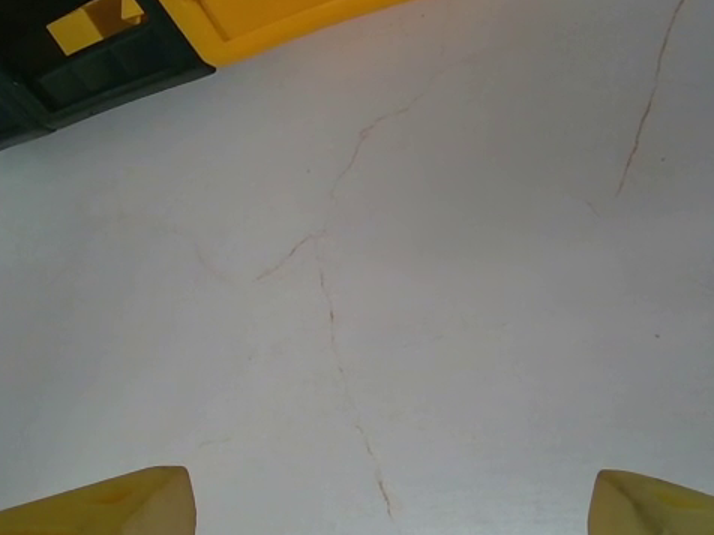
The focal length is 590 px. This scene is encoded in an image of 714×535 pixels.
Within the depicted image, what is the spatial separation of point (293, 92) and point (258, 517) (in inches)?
7.60

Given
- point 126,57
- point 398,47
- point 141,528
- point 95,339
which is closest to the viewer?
point 141,528

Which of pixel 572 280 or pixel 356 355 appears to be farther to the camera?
pixel 356 355

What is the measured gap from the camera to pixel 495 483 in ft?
0.677

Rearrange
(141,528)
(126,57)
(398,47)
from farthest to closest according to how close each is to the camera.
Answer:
(126,57) → (398,47) → (141,528)

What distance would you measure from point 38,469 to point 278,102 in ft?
0.915

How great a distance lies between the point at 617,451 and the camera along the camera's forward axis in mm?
184

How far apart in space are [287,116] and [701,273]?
0.579ft

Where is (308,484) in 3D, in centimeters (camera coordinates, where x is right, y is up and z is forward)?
(-2.1, -9.4, 25.3)

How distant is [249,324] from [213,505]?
9.2cm

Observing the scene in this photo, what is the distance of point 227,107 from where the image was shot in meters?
0.285

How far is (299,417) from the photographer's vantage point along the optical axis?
256 millimetres

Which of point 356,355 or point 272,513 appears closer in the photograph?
point 356,355

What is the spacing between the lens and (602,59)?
7.47 inches

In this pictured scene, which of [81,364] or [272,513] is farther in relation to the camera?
[81,364]

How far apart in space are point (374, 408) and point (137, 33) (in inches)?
7.24

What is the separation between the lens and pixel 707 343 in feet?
0.560

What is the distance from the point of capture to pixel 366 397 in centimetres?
23.7

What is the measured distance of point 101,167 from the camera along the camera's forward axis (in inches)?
13.36

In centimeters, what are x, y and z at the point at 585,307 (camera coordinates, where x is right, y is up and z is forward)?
(7.5, -1.3, 19.0)

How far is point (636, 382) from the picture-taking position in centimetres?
18.1

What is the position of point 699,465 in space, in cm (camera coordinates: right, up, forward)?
(10.4, -6.0, 17.1)

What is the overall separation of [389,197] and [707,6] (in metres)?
0.122
